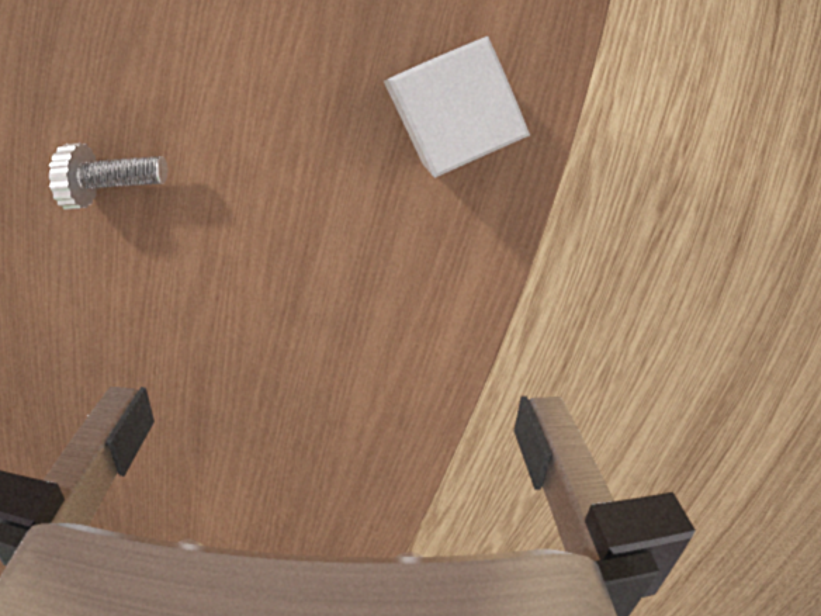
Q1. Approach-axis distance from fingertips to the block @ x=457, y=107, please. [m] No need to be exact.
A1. Roughly 0.06 m.

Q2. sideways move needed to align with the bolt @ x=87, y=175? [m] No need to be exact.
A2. Left: 0.11 m.

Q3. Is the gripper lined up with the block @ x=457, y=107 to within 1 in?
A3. No.

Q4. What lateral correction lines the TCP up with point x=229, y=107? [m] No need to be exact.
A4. Left: 0.05 m.

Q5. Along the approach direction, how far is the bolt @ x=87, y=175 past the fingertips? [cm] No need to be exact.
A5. Roughly 8 cm.

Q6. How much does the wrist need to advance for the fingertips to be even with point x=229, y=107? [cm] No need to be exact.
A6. Roughly 10 cm.

